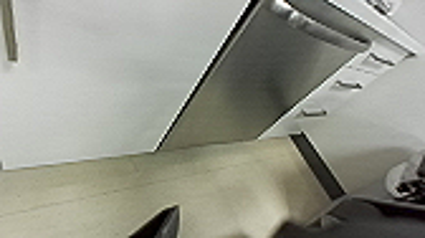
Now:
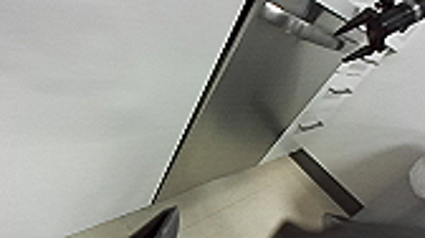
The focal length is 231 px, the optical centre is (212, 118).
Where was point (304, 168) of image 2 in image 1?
[302, 152]
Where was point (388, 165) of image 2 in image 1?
[379, 163]
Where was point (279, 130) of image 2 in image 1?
[282, 110]
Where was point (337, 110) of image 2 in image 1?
[346, 103]
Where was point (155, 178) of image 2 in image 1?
[161, 129]
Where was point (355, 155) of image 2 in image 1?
[351, 149]
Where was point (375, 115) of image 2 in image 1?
[380, 114]
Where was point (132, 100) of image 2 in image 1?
[152, 59]
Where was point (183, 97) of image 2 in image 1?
[194, 65]
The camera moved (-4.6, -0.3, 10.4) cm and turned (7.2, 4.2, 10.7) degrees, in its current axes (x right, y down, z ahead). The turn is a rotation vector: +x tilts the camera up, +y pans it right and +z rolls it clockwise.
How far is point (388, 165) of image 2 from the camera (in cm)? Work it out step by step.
Same point in image 1: (379, 163)
Lens distortion: small
With the camera's turn undone = (379, 163) rotated by (-7.2, -4.2, -10.7) degrees = (366, 161)
Shift in x = 366 - 388 = -22 px
Pixels from centre = 366 - 212 = 154 px
Depth = (focal length * move right - pixels from centre * move ahead) / shift = (231 * (-4.6) - 154 * 10.4) / (-22) = (-1062.6 - 1601.6) / (-22) = -2664.2 / (-22) = 121.1 cm
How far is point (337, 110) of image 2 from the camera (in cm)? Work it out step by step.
Same point in image 1: (346, 103)
Lens distortion: small
With the camera's turn undone = (346, 103) rotated by (-7.2, -4.2, -10.7) degrees = (321, 110)
Shift in x = 321 - 337 = -16 px
Pixels from centre = 321 - 212 = 109 px
Depth = (focal length * move right - pixels from centre * move ahead) / shift = (231 * (-4.6) - 109 * 10.4) / (-16) = (-1062.6 - 1133.6) / (-16) = -2196.2 / (-16) = 137.3 cm
